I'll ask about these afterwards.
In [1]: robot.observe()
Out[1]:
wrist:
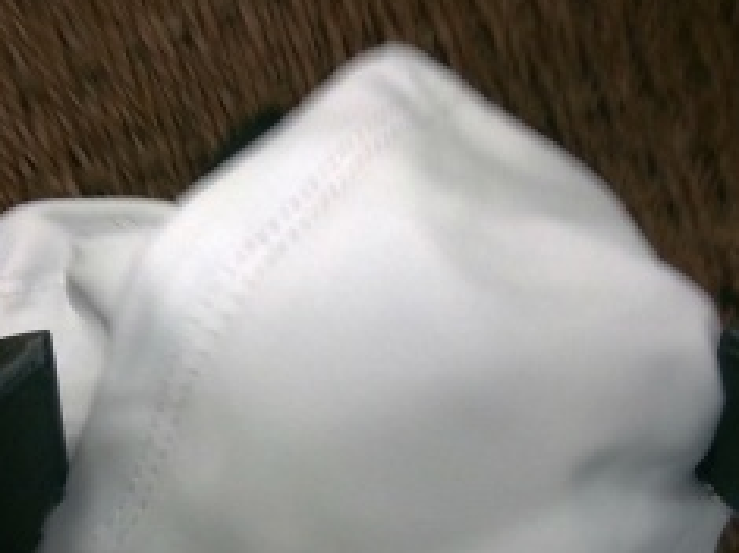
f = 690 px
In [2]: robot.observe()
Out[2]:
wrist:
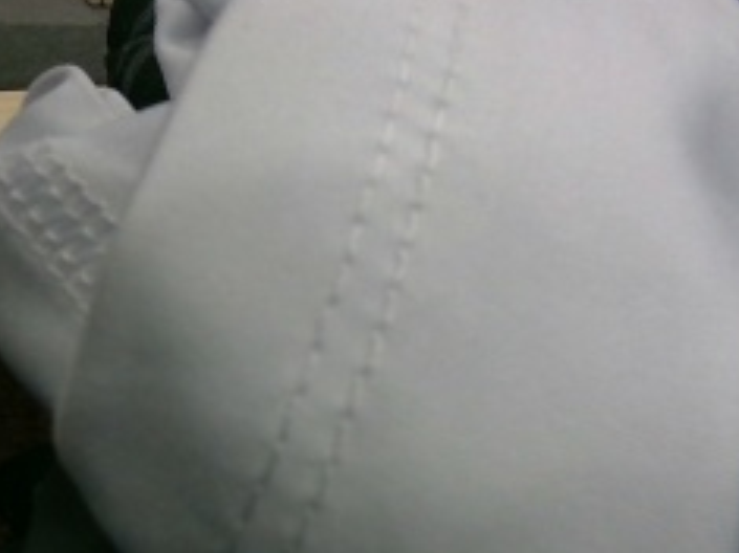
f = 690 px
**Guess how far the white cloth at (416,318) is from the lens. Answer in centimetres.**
6.0

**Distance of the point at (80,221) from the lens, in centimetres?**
7.4

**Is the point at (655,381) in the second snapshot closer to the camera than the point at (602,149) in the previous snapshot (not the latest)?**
Yes.

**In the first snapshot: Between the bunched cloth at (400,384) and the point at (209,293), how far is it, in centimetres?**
2.7

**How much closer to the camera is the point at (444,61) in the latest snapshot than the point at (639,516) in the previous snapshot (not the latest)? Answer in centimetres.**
2.6

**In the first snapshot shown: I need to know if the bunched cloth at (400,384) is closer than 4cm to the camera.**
No.

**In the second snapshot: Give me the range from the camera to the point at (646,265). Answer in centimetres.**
6.5

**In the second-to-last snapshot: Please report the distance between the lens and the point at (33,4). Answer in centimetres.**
15.1

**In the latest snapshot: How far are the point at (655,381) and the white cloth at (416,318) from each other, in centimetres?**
2.3

